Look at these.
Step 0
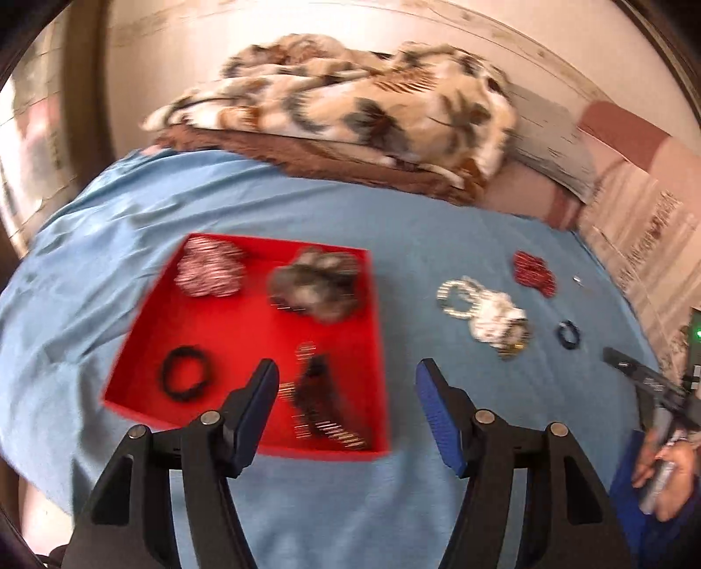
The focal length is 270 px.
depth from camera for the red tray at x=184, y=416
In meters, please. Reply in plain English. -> Around 0.180 m.
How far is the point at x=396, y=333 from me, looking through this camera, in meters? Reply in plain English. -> Estimated at 0.292 m.
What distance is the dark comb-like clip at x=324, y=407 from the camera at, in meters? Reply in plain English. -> 0.187 m from the camera.
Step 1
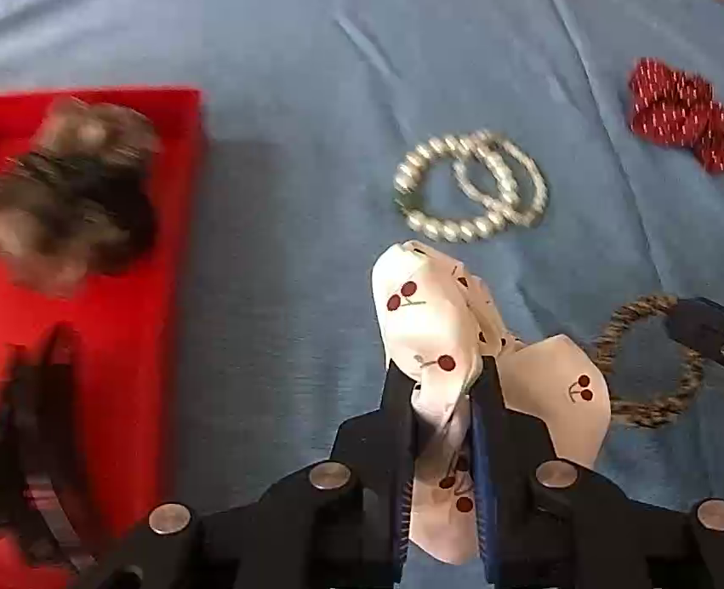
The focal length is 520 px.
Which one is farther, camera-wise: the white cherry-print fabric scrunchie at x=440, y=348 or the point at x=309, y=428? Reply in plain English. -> The point at x=309, y=428.
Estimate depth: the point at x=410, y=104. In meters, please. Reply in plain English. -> That's 0.297 m.
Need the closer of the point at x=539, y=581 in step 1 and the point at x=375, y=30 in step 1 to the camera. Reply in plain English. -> The point at x=539, y=581 in step 1.
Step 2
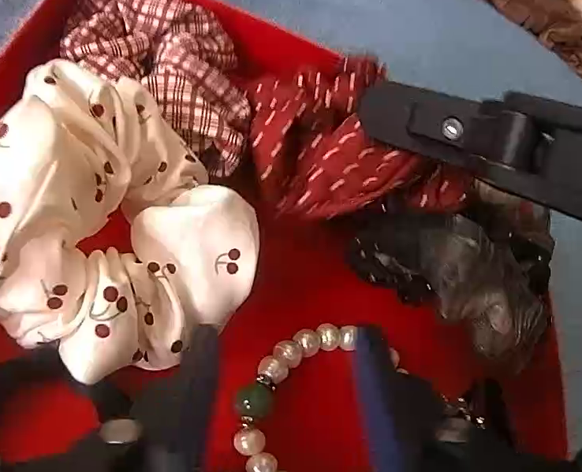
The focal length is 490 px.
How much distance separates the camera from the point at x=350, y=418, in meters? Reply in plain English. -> I'd say 0.160 m.
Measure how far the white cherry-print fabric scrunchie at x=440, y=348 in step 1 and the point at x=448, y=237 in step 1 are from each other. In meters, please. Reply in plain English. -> I get 0.154 m.
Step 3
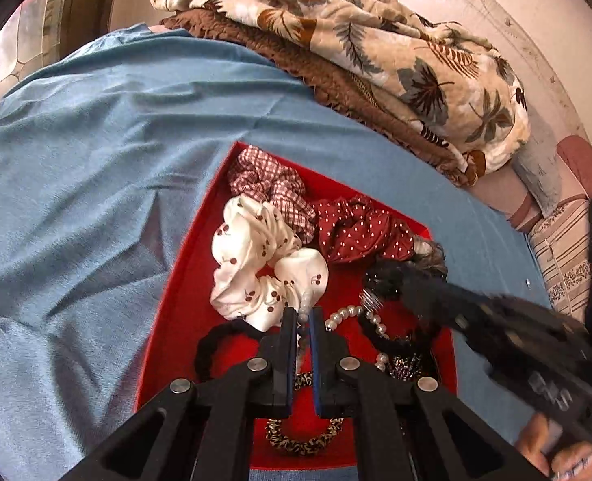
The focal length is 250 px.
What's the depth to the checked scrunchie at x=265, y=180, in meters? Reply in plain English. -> It's 0.200 m away.
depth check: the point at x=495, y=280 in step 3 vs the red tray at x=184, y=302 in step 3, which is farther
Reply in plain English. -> The point at x=495, y=280 in step 3.
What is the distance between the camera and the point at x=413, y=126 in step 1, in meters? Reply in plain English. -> Somewhere near 0.289 m.
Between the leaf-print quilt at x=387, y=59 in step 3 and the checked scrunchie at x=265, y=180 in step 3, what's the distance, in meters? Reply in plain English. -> I get 0.371 m.
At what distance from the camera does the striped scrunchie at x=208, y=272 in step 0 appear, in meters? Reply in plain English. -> Approximately 0.261 m.
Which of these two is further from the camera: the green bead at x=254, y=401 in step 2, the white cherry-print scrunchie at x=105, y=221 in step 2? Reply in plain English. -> The green bead, by depth.
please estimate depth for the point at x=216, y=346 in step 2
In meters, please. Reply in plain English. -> Roughly 0.115 m.
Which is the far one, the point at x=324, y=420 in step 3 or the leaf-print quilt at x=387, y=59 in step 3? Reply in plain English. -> the leaf-print quilt at x=387, y=59 in step 3
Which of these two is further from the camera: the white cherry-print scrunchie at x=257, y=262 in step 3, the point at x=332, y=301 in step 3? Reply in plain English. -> The point at x=332, y=301 in step 3, it's more distant.
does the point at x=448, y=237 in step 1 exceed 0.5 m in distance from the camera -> No
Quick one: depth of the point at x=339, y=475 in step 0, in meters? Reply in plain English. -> Close to 0.178 m.
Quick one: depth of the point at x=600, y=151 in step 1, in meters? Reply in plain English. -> The depth is 0.299 m.
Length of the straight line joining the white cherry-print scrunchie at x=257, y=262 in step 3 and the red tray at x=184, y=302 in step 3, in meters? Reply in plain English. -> Somewhere around 0.058 m.
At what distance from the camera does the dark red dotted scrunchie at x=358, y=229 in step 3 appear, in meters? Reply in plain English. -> About 0.187 m from the camera.
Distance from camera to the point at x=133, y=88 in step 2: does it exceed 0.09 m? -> Yes
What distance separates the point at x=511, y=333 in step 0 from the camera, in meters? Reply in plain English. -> Looks like 0.286 m.
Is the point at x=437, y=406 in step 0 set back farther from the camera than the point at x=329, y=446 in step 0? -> No
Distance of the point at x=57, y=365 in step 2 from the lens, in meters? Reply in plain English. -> Maybe 0.119 m.
